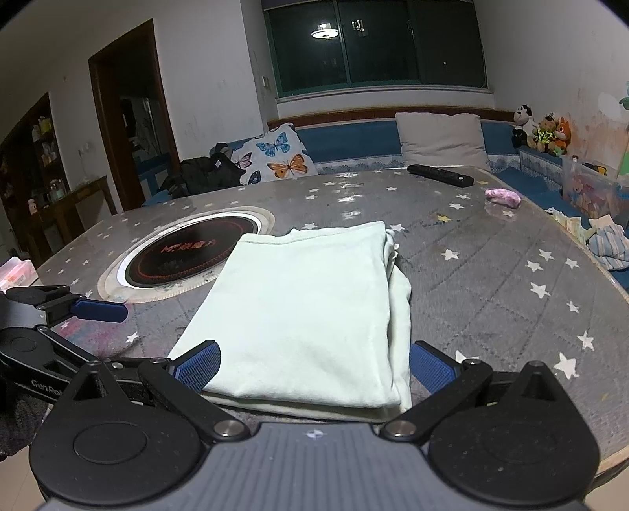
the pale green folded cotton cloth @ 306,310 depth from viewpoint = 8.9 inches.
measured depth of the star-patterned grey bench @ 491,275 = 10.2 inches.
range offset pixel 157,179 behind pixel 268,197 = 106.5 inches.
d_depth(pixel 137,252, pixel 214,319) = 8.8 inches.
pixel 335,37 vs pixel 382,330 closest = Pixel 382,330.
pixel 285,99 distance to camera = 95.7 inches.
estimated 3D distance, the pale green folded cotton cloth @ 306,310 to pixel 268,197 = 16.8 inches.
